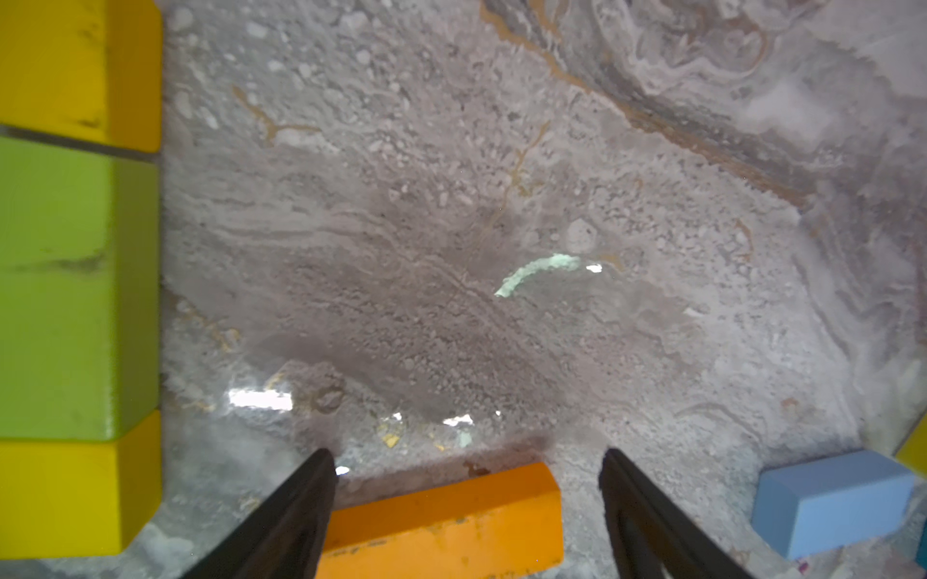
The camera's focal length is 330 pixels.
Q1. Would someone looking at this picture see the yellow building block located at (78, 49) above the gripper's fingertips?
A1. Yes.

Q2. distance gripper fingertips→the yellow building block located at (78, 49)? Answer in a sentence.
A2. Right now, the yellow building block located at (78, 49) is 5 in from the gripper tips.

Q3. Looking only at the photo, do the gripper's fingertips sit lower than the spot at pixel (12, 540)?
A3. No.

